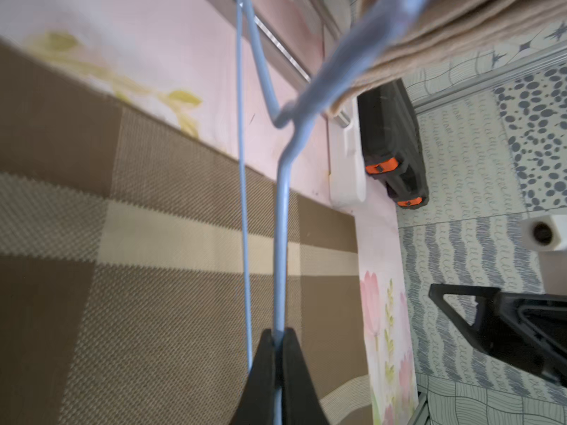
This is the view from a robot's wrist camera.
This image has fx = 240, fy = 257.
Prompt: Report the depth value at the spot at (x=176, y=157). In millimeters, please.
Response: I'd estimate 164mm.

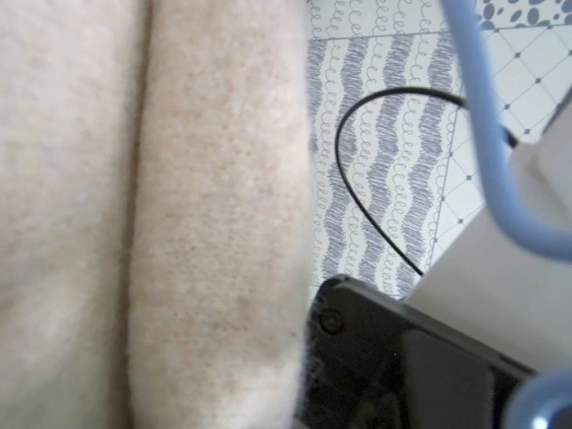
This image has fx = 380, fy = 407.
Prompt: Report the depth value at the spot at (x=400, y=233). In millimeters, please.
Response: I'd estimate 633mm.

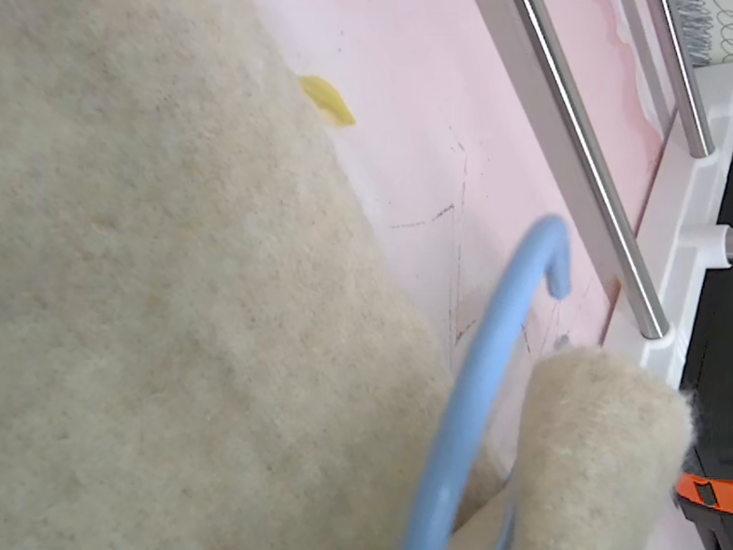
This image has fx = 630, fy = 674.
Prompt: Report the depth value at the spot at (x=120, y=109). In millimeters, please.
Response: I'd estimate 140mm.

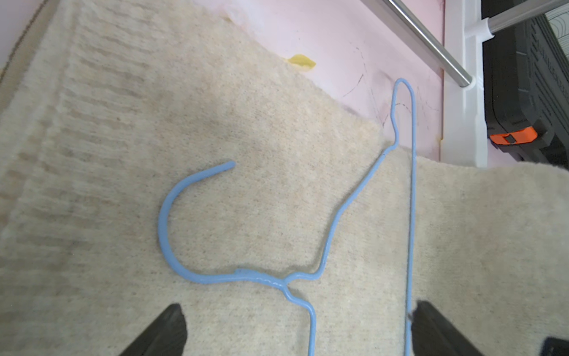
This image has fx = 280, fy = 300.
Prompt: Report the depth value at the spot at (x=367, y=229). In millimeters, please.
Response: I'd estimate 223mm.

